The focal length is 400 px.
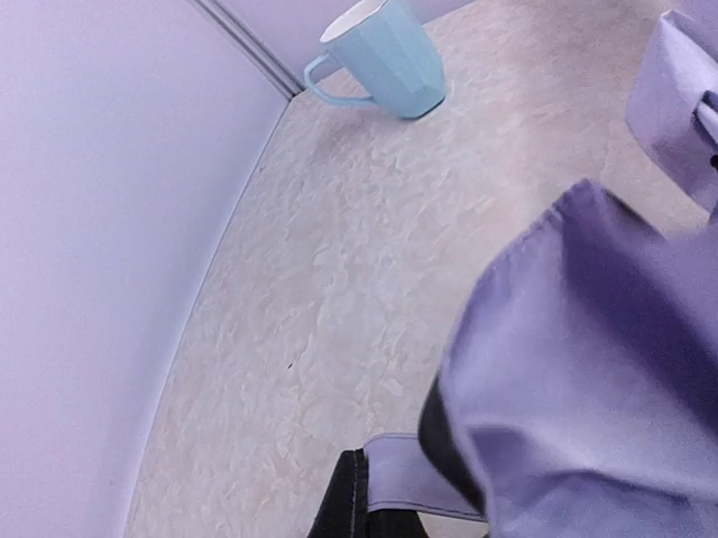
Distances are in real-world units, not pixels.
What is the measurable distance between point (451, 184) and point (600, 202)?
11.6cm

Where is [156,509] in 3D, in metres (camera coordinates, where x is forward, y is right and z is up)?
(0.286, -0.188, -0.222)

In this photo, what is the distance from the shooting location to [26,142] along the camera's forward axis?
326 mm

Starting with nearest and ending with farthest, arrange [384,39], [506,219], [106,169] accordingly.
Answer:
1. [506,219]
2. [384,39]
3. [106,169]

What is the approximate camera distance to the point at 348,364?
0.247 m

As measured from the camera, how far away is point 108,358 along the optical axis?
1.226ft

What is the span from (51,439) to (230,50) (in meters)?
0.653

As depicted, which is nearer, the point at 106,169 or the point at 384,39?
the point at 384,39

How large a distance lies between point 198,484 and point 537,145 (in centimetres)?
36.5

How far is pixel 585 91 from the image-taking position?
0.241 m

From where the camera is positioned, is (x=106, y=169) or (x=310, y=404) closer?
(x=310, y=404)

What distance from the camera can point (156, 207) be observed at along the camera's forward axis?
46.1 centimetres

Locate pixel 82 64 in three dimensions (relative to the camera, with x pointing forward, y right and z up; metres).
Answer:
(0.389, -0.371, 0.275)

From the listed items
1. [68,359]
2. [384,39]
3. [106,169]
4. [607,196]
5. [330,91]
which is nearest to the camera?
[607,196]

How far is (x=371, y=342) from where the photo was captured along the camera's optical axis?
0.245 metres

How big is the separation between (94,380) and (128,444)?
8.2cm

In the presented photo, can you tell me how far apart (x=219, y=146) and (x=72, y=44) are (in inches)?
11.04

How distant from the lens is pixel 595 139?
8.46 inches

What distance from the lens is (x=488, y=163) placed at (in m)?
0.266

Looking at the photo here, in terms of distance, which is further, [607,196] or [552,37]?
[552,37]

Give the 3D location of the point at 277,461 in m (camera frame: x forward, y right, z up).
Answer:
(0.236, -0.054, -0.126)

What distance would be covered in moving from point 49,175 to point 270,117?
405 mm

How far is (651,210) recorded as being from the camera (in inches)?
6.65
